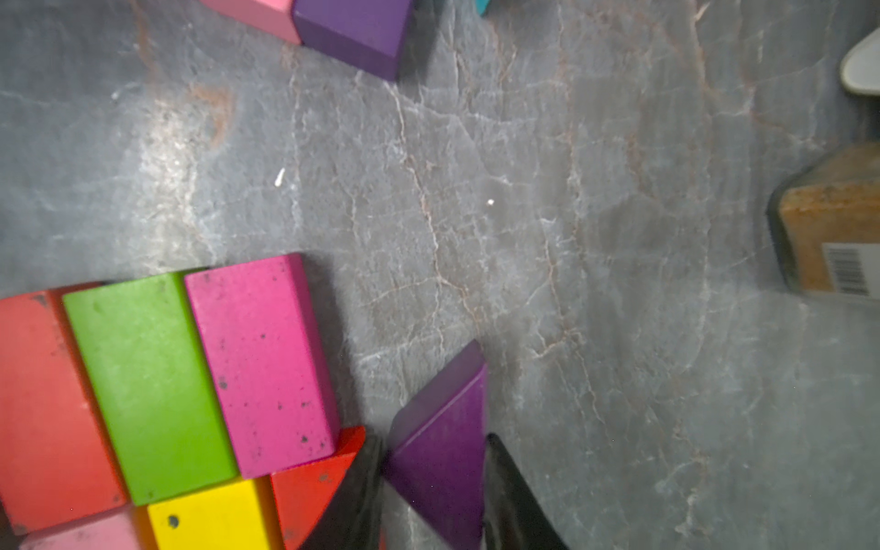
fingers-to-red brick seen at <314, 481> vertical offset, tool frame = down by 1.3 centimeters
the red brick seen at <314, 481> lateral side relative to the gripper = left
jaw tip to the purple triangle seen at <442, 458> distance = 1.1 centimeters
